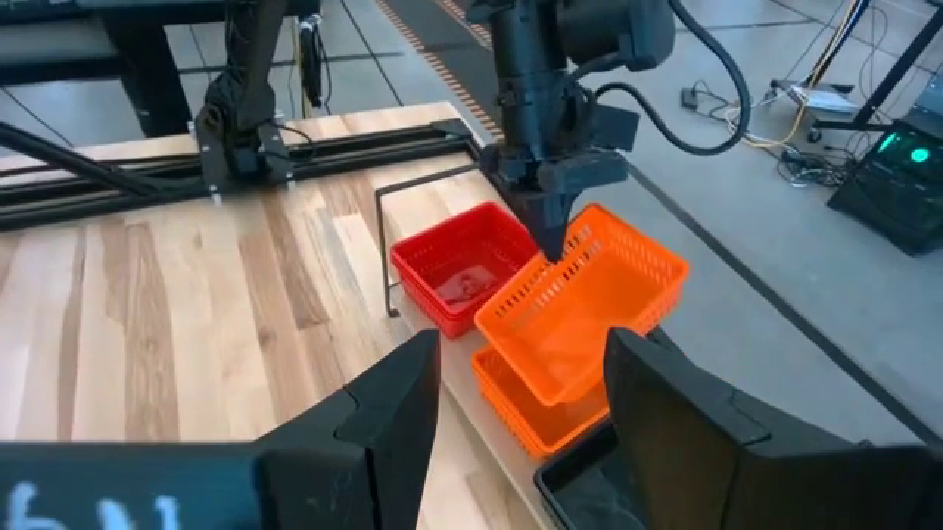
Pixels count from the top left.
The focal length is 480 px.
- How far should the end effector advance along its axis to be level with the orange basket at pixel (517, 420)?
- Looks like 0.270 m.
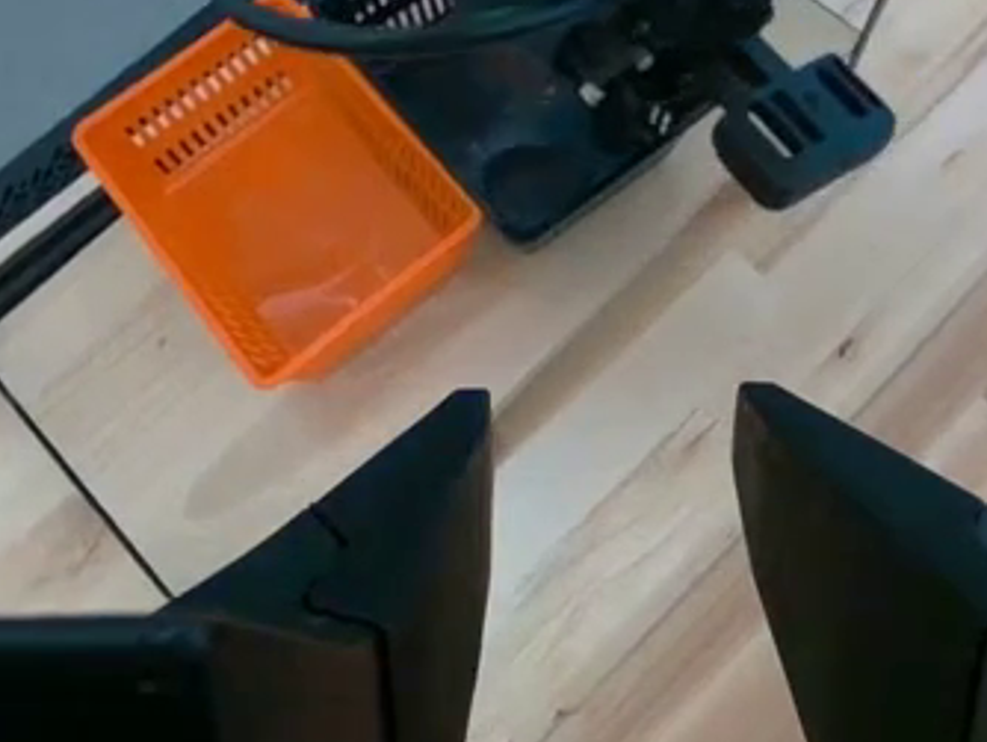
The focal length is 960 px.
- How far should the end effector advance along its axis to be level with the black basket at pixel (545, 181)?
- Looks like 0.369 m.
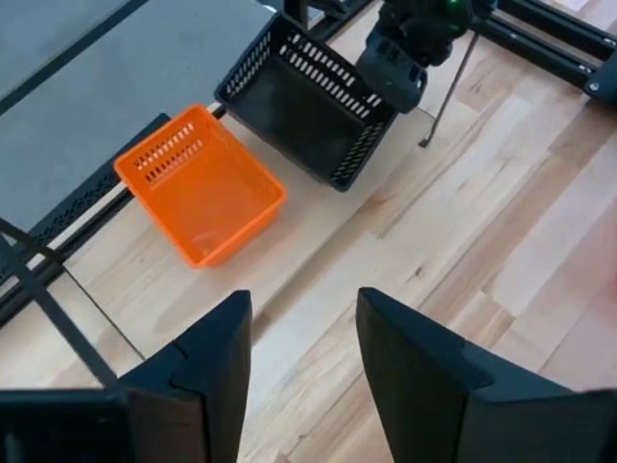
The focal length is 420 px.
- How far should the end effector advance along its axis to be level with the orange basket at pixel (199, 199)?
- Looks like 0.367 m.
